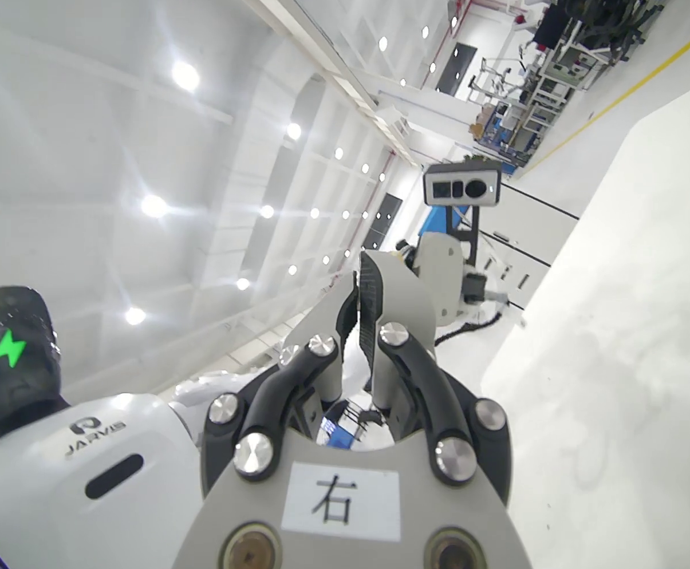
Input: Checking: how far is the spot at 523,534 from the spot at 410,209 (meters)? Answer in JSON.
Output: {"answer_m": 6.900}
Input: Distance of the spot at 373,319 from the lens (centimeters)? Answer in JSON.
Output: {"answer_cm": 10.3}
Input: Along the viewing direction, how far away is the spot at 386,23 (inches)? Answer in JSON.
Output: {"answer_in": 166.8}
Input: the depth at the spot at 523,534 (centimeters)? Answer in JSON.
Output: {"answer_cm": 28.1}
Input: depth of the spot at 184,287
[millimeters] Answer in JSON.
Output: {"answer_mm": 3917}
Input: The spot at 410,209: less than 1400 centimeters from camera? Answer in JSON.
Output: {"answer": true}
